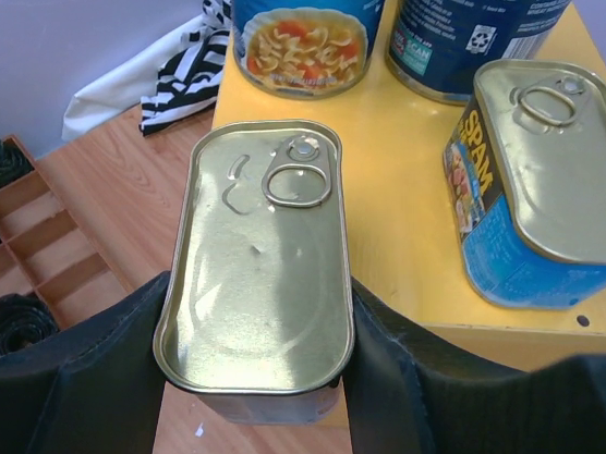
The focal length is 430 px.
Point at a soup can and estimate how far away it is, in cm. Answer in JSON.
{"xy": [307, 23], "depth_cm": 20.2}
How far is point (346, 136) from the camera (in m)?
0.23
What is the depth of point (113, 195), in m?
0.62
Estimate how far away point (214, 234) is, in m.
0.13
